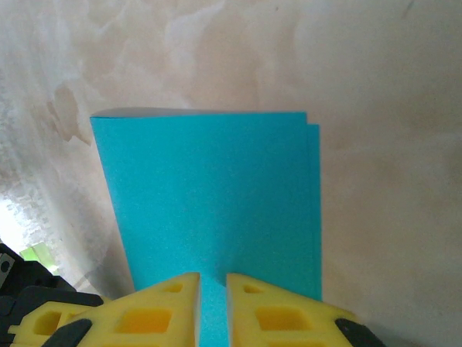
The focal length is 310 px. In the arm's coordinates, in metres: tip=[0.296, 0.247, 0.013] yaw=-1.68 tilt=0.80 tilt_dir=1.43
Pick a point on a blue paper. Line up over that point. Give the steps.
Blue paper: pixel (215, 192)
Where the gripper would land: (225, 281)
Error right in the picture ≈ -0.003 m
Error up in the picture ≈ 0.031 m
Picture right, in the arm's axes = (cos(yaw), sin(yaw)) = (cos(-1.68), sin(-1.68)) = (-0.109, -0.994)
Picture up, in the arm's axes = (-sin(yaw), cos(yaw)) = (0.994, -0.109)
Move = error right × picture right + error up × picture up = -0.003 × (-0.109, -0.994) + 0.031 × (0.994, -0.109) = (0.031, 0.000) m
New position = tip + move = (0.296, 0.247) + (0.031, 0.000) = (0.327, 0.247) m
Distance to move = √(0.031² + 0.000²) = 0.031 m
Lined up before the move (within 0.02 m)? 0.031 ≥ 0.02, so no
